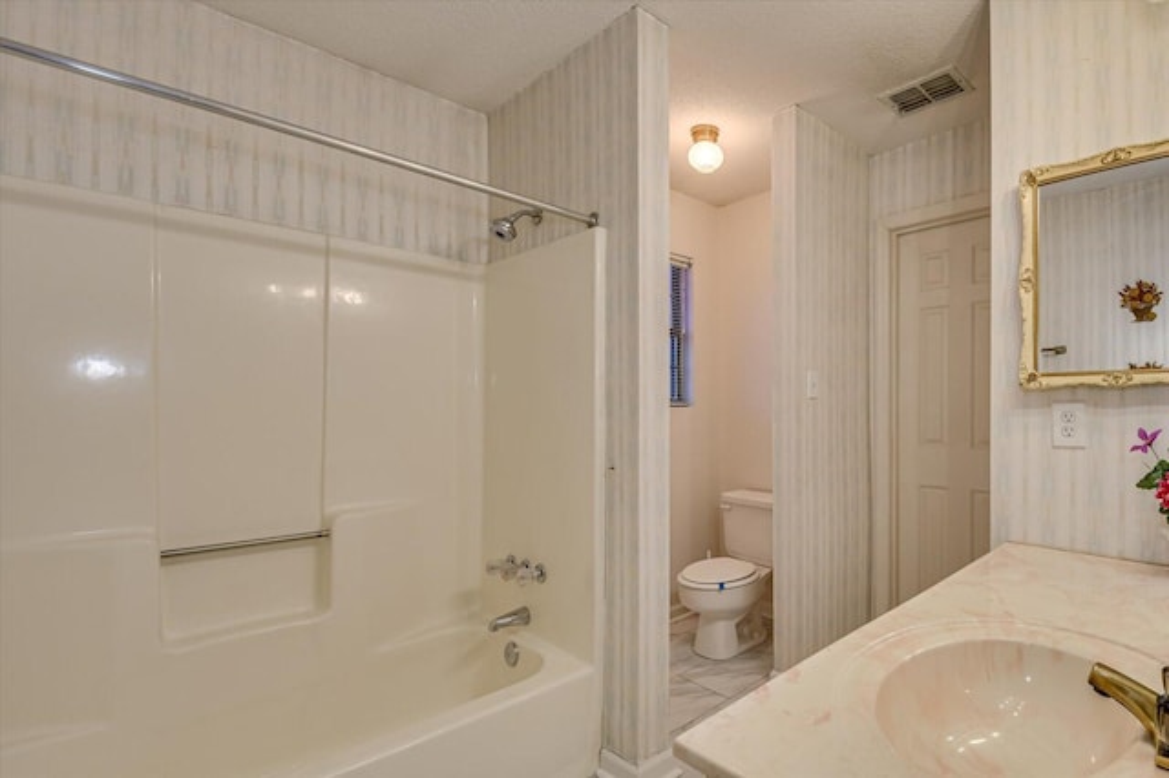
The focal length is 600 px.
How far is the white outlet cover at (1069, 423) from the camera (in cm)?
152.8
